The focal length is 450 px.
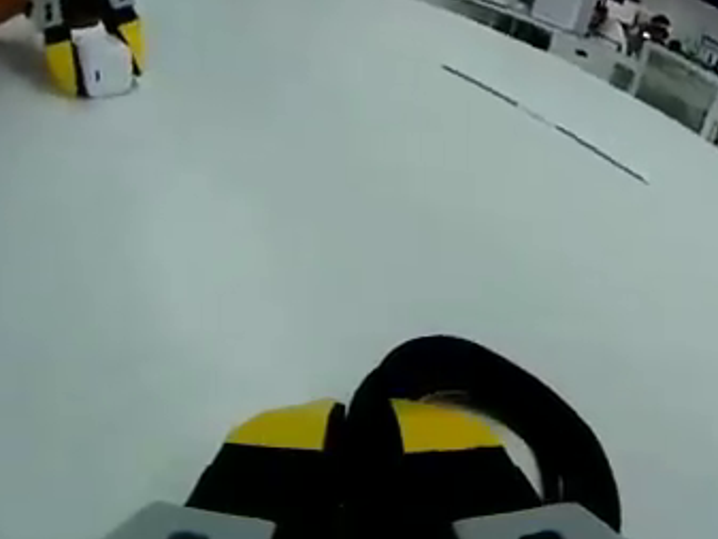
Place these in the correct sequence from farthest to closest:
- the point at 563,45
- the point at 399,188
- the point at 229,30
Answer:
the point at 563,45, the point at 229,30, the point at 399,188

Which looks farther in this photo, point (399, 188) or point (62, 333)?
point (399, 188)

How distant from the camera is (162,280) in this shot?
6.23 inches

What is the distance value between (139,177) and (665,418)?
27.0 centimetres

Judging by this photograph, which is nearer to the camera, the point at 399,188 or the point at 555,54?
the point at 399,188

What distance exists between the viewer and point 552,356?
17.4cm

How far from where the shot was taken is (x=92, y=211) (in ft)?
0.576

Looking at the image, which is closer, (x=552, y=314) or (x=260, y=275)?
(x=260, y=275)

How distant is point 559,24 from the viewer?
2123 mm

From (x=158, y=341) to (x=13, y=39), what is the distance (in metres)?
0.449

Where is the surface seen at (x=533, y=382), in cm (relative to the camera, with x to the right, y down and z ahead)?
(5.8, 4.0, 14.2)

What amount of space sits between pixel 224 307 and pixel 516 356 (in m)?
0.113

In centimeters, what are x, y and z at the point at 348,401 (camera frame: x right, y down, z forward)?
(-0.3, 4.2, 14.0)

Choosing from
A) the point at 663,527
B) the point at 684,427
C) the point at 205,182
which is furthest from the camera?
the point at 205,182

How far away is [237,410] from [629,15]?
19.718 feet

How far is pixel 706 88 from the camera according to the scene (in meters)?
1.405

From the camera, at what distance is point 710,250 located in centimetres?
30.2

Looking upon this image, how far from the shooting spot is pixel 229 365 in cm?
13.9

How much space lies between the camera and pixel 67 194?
0.178 metres

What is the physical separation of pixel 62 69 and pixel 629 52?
13.422 ft

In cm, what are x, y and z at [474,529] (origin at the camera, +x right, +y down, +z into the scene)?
(1.8, 4.2, 6.1)

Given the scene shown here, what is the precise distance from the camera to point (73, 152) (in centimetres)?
20.6

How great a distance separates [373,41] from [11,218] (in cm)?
52.9
